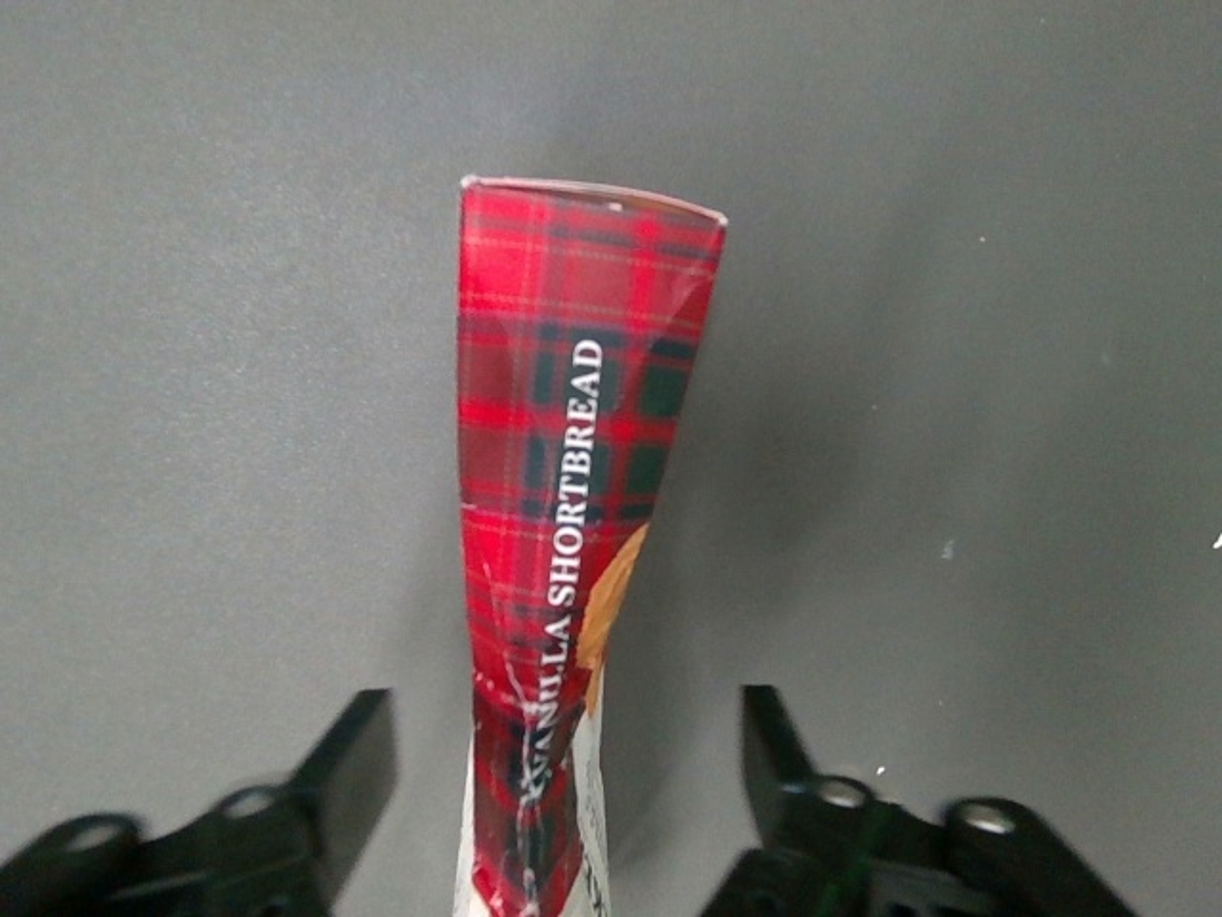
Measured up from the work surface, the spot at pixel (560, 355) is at 107 mm.
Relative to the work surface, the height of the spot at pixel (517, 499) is 108 mm.
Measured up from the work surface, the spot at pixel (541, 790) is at 113 mm.
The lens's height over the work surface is 222 mm.
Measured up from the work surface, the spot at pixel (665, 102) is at 0 mm.
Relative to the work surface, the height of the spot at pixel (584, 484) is 109 mm.
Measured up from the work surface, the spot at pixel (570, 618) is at 110 mm.
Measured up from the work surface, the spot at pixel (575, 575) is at 110 mm.
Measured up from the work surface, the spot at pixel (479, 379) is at 104 mm.
